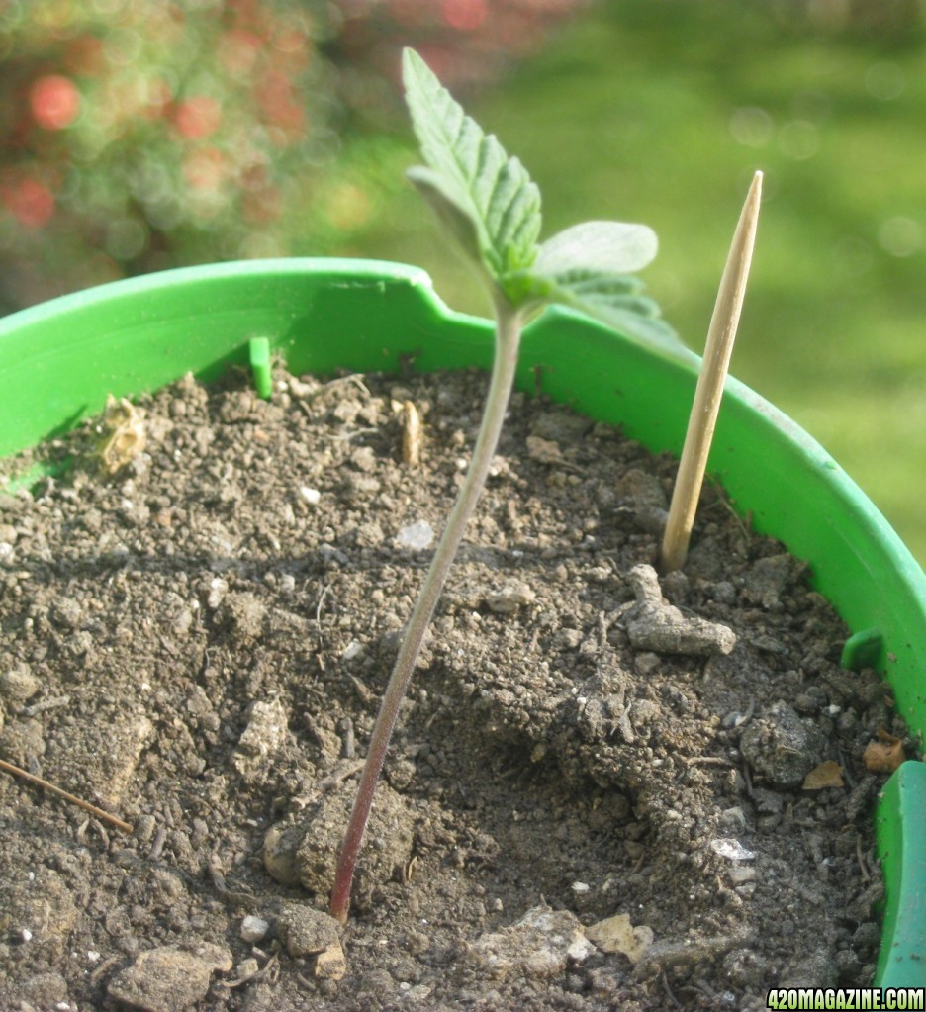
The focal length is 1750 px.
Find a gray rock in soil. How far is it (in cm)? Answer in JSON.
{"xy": [532, 947], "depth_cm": 15.3}
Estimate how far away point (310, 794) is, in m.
0.165
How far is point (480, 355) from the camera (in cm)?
20.0
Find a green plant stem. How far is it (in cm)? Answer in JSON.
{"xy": [430, 593], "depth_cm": 14.2}
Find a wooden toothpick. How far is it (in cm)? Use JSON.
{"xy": [711, 385], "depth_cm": 16.7}
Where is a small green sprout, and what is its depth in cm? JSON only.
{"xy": [518, 293], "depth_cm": 12.8}
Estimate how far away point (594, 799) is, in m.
0.166
